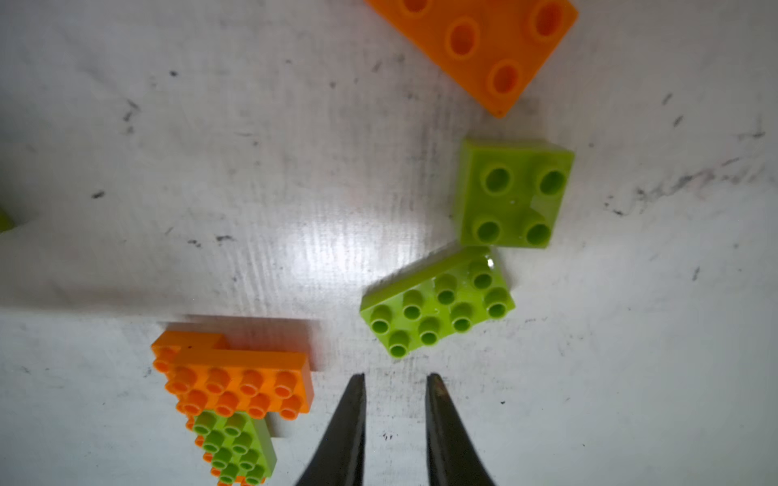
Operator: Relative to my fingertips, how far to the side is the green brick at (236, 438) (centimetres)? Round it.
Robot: left 9
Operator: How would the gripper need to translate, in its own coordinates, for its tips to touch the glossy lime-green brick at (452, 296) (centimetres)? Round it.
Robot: right 3, up 1, forward 4
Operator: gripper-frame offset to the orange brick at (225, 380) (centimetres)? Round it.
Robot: left 8, down 3, forward 3
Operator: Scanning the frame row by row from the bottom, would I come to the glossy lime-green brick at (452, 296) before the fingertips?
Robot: no
